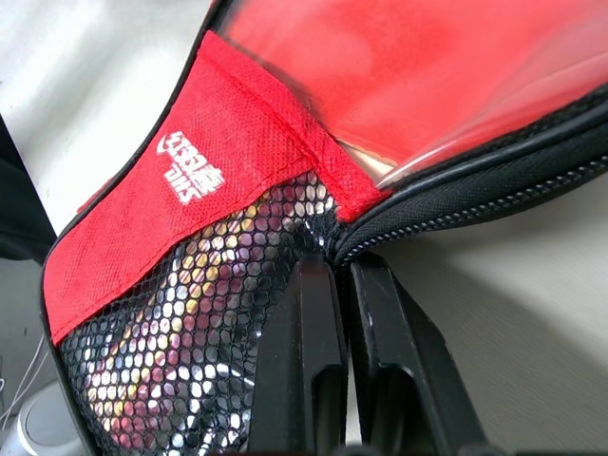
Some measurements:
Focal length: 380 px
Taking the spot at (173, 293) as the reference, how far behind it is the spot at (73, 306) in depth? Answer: Depth difference is 2.5 cm.
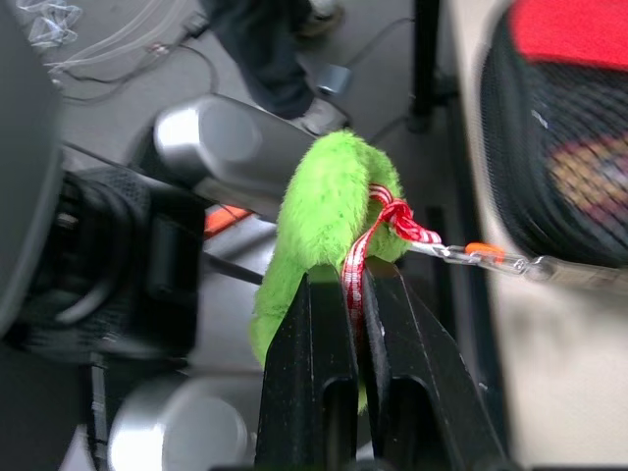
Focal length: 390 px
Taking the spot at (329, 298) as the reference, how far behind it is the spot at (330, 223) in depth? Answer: Depth difference is 2.0 cm.
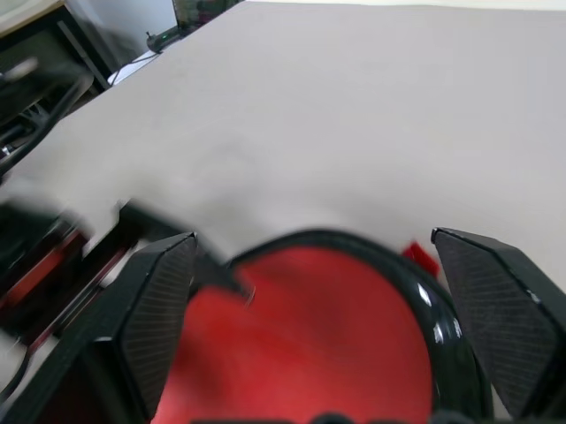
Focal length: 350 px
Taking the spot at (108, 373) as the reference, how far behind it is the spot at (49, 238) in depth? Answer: Depth difference is 8.1 cm.
